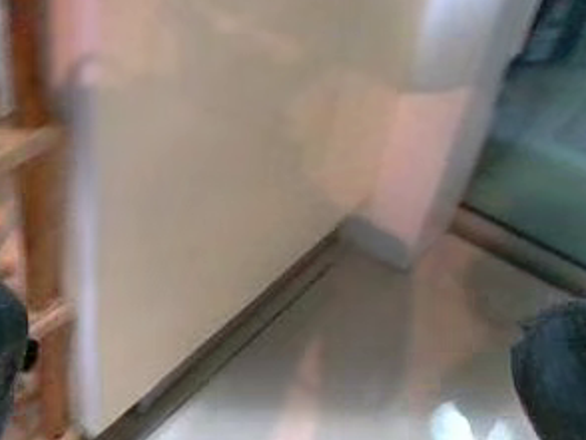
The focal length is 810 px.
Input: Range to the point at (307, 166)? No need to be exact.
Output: about 92 centimetres
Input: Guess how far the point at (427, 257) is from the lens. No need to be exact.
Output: about 119 centimetres
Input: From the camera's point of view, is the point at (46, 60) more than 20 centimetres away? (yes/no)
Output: yes
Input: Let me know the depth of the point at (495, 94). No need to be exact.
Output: about 109 centimetres
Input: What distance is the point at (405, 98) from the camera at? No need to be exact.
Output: about 106 centimetres
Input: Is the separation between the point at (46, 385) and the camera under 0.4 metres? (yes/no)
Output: no
